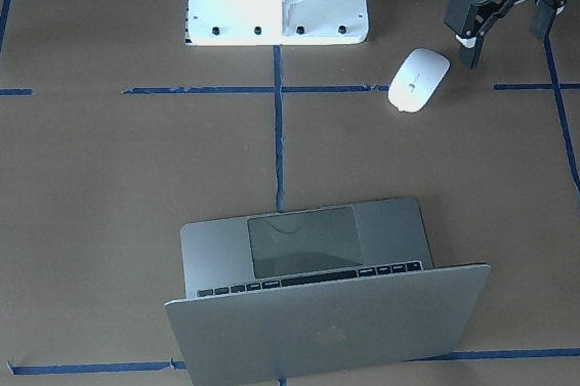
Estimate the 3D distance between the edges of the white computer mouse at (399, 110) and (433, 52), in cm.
10.8
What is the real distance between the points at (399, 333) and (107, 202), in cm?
42.8
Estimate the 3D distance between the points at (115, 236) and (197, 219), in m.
0.104
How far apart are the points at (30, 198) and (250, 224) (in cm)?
28.9
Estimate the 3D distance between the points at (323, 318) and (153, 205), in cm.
33.9
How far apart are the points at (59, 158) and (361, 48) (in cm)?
45.1
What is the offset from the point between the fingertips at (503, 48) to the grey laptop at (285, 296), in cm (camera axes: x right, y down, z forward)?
-21.3, 24.5, -5.0
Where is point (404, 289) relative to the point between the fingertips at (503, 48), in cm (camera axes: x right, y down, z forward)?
-10.2, 23.8, -3.4
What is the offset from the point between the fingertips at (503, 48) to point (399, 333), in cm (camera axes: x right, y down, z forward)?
-9.9, 28.7, 5.0
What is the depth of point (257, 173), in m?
0.935
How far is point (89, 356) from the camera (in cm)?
82.9
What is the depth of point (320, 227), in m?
0.897
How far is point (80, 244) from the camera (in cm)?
88.4
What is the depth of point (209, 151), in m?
0.955
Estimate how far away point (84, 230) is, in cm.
89.1
